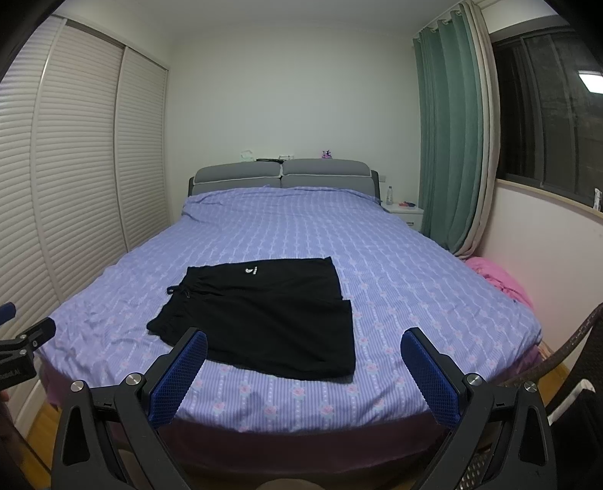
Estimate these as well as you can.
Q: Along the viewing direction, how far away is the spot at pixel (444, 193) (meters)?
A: 1.881 meters.
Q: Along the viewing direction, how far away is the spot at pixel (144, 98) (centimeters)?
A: 165.5 centimeters.
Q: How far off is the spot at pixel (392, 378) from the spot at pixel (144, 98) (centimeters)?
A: 283.3 centimeters.
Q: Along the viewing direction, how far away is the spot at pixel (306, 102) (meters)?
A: 2.199 meters.
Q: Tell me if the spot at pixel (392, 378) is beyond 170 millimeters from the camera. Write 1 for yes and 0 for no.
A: 1
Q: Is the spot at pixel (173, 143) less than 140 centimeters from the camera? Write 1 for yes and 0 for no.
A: 0
